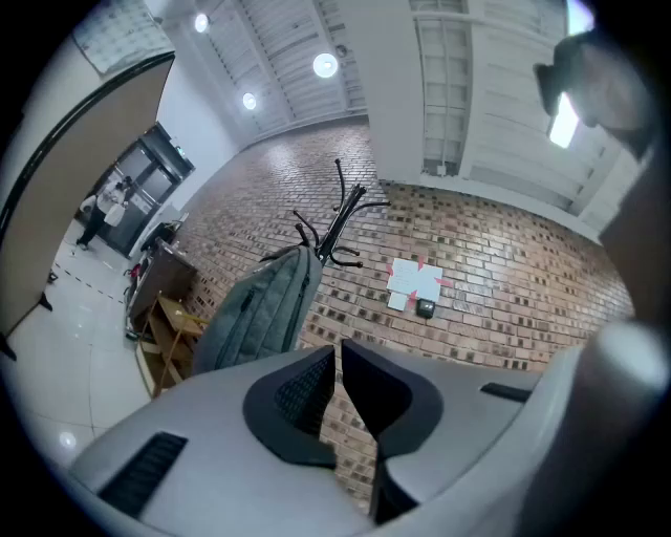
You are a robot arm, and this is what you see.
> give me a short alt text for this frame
Fisheye gripper view of a backpack and brick wall
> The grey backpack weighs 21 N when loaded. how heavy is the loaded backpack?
The loaded backpack weighs 21 N.
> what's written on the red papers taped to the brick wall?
The papers are white; only the tape is red.
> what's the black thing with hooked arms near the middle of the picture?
It looks like a black coat rack.
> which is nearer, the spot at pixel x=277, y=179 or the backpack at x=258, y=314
the backpack at x=258, y=314
